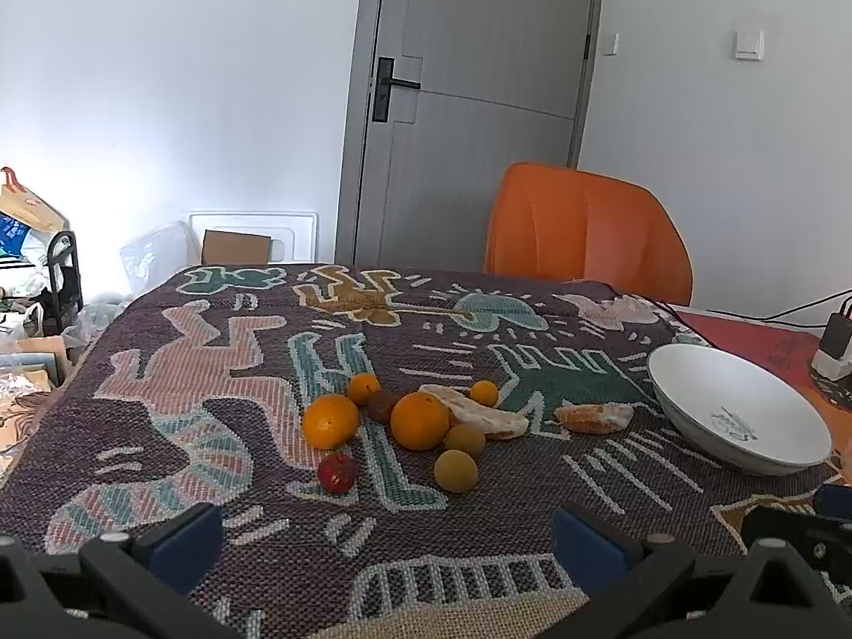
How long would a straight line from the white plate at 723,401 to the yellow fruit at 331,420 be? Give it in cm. 40.3 cm
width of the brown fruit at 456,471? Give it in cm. 2.8 cm
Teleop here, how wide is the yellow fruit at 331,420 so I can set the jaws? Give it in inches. 1.5 in
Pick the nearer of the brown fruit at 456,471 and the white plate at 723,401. the brown fruit
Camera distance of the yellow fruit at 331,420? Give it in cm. 33.5 cm
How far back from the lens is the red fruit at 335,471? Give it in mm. 307 mm
